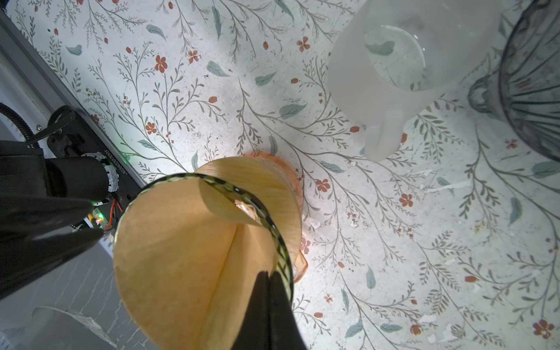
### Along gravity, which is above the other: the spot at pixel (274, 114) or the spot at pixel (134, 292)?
the spot at pixel (134, 292)

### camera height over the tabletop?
approx. 23.1 cm

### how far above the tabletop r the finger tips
approx. 14.6 cm

